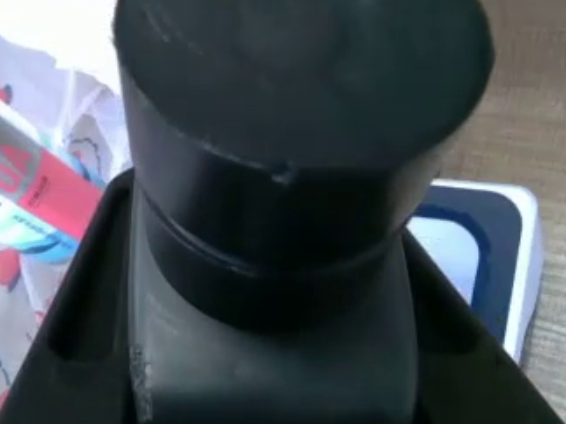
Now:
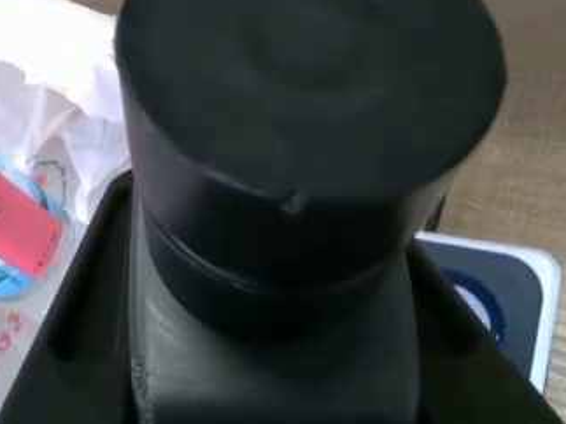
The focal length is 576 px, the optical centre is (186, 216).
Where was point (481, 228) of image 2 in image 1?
[479, 172]
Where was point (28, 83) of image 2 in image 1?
[59, 68]
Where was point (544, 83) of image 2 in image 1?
[535, 35]
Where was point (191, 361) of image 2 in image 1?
moved
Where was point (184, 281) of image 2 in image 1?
on the gripper
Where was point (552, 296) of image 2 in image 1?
[530, 223]
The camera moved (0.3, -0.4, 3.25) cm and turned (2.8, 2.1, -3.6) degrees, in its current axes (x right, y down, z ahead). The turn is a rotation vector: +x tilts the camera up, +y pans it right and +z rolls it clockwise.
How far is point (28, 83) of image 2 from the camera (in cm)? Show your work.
Match in image 1: (59, 68)
Lens distortion: small
Without the rotation = (59, 68) rotated by (-2.8, -2.1, 3.6) degrees = (47, 88)
Disparity in x = 47 - 28 = 19 px
Pixels from centre = 47 - 186 = -139 px
Depth = (focal length * move right - pixels from centre * move ahead) / disparity = (576 * 0.3 - (-139) * 3.25) / 19 = (172.8 - (-451.75)) / 19 = 624.55 / 19 = 32.9 cm
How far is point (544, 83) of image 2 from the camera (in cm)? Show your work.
Match in image 1: (535, 35)
Lens distortion: small
Without the rotation = (535, 35) rotated by (-2.8, -2.1, 3.6) degrees = (512, 90)
Disparity in x = 512 - 544 = -32 px
Pixels from centre = 512 - 186 = 326 px
Depth = (focal length * move right - pixels from centre * move ahead) / disparity = (576 * 0.3 - 326 * 3.25) / (-32) = (172.8 - 1059.5) / (-32) = -886.7 / (-32) = 27.7 cm
